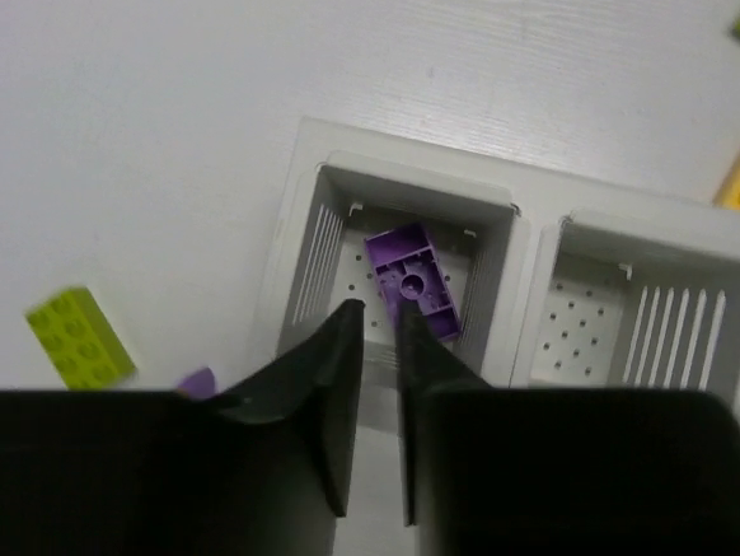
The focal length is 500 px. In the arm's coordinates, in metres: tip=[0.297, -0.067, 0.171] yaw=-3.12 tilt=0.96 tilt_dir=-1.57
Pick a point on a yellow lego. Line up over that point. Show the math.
Yellow lego: pixel (80, 342)
Where the gripper would land: (384, 301)
Gap right in the picture ≈ -0.181 m
Gap up in the picture ≈ -0.025 m
Picture right, in the arm's axes = (cos(yaw), sin(yaw)) = (cos(-3.12), sin(-3.12)) = (-1.000, -0.022)
Picture up, in the arm's axes = (-sin(yaw), cos(yaw)) = (0.022, -1.000)
Move = gap right × picture right + gap up × picture up = -0.181 × (-1.000, -0.022) + (-0.025) × (0.022, -1.000) = (0.180, 0.029) m
Goal = tip + move = (0.297, -0.067) + (0.180, 0.029) = (0.477, -0.038) m
Length of the move = √(0.180² + 0.029²) = 0.182 m
Lined up before the move (within 0.02 m)? 0.182 ≥ 0.02, so no
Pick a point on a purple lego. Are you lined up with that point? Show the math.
Purple lego: pixel (402, 256)
Where the gripper would land: (384, 301)
Gap right in the picture ≈ 0.010 m
Gap up in the picture ≈ 0.024 m
Picture right, in the arm's axes = (cos(yaw), sin(yaw)) = (cos(-3.12), sin(-3.12)) = (-1.000, -0.022)
Picture up, in the arm's axes = (-sin(yaw), cos(yaw)) = (0.022, -1.000)
Move = gap right × picture right + gap up × picture up = 0.010 × (-1.000, -0.022) + 0.024 × (0.022, -1.000) = (-0.009, -0.024) m
Goal = tip + move = (0.297, -0.067) + (-0.009, -0.024) = (0.288, -0.091) m
Length of the move = √((-0.009)² + (-0.024)²) = 0.026 m
Lined up (within 0.02 m)? 0.026 ≥ 0.02, so no
